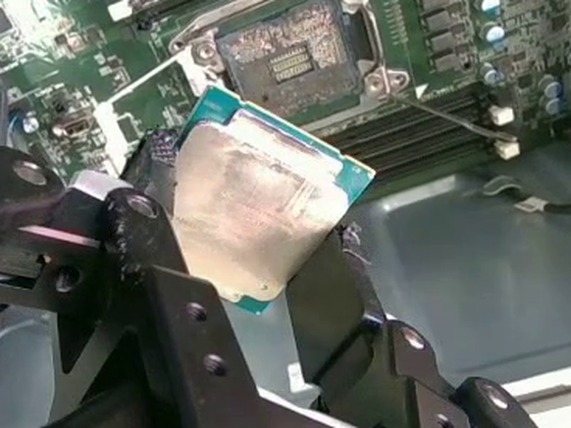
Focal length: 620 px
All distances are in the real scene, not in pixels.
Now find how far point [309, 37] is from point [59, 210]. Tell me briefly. It's about 0.215 m.
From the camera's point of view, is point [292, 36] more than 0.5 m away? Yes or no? No.
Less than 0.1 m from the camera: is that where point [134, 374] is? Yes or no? Yes.
